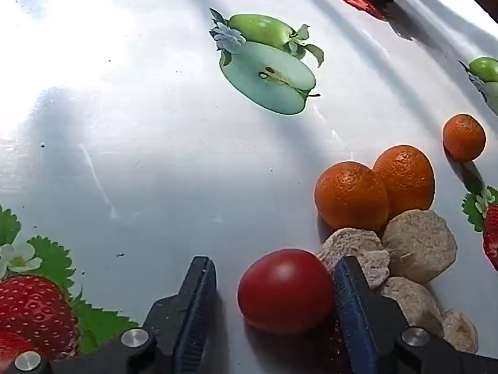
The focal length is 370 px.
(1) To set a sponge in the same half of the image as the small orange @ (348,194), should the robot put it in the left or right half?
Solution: Right.
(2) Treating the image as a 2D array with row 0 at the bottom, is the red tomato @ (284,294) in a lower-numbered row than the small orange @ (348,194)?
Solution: Yes.
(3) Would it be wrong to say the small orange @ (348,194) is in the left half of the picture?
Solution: Yes.
